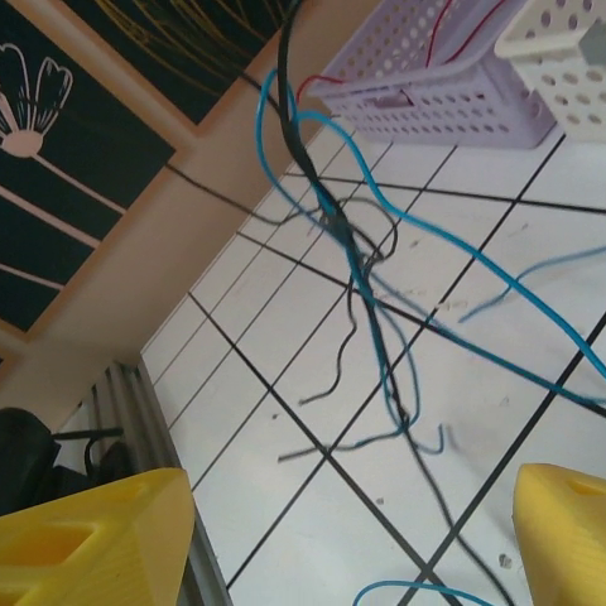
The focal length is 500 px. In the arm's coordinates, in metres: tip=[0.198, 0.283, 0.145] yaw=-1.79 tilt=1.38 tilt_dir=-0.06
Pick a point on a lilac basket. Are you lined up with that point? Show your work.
Lilac basket: pixel (466, 101)
Going straight down, the gripper lands: below the image
Offset right in the image ~ 0.046 m
Offset up in the image ~ 0.294 m
Image right, in the arm's axes = (cos(yaw), sin(yaw)) = (cos(-1.79), sin(-1.79)) = (-0.217, -0.976)
Image up, in the arm's axes = (-sin(yaw), cos(yaw)) = (0.976, -0.217)
Move = offset right * image right + offset up * image up = 0.046 * (-0.217, -0.976) + 0.294 * (0.976, -0.217) = (0.277, -0.109) m
New position = tip + move = (0.198, 0.283) + (0.277, -0.109) = (0.475, 0.174) m
Length of the move = sqrt(0.277**2 + (-0.109)**2) = 0.298 m
Lined up (within 0.02 m)? 0.298 >= 0.02, so no
